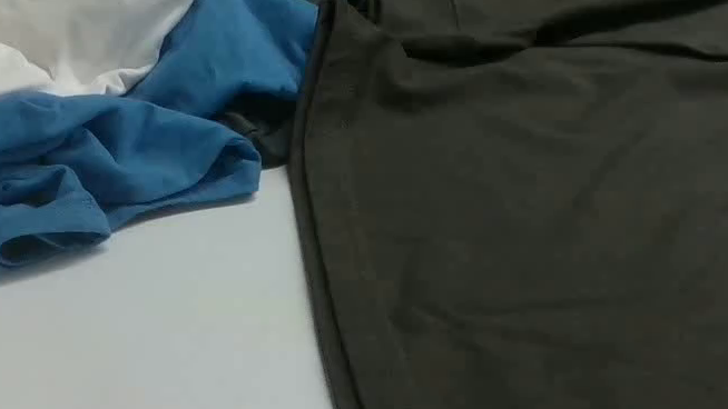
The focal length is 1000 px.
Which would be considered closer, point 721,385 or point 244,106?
point 721,385

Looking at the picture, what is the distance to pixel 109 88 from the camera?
0.506 meters

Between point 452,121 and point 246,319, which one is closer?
point 246,319

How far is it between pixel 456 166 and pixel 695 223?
110 mm

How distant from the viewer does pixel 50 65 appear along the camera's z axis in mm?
506

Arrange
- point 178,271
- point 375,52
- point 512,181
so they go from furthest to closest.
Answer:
point 375,52
point 512,181
point 178,271

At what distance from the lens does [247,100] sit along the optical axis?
50.5cm

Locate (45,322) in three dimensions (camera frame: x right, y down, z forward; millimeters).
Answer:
(-128, 48, 393)

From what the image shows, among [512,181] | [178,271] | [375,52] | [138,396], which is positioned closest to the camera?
[138,396]

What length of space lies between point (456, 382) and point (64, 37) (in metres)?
0.280

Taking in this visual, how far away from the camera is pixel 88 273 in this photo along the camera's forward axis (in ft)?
1.385

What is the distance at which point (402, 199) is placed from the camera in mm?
471

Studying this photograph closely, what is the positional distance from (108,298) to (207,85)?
0.137m

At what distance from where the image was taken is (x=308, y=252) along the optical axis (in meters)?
0.434

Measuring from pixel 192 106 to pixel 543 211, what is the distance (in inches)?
6.93

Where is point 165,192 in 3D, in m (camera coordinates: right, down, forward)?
(-0.092, -0.006, 0.461)

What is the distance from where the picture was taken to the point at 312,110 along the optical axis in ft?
1.698

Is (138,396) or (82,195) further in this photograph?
(82,195)

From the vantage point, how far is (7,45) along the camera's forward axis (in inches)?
19.63

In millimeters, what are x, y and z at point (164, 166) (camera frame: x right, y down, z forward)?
(-95, -19, 473)

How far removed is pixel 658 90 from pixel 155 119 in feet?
0.877

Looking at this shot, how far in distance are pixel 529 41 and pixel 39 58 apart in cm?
28.0

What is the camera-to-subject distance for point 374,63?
0.551m
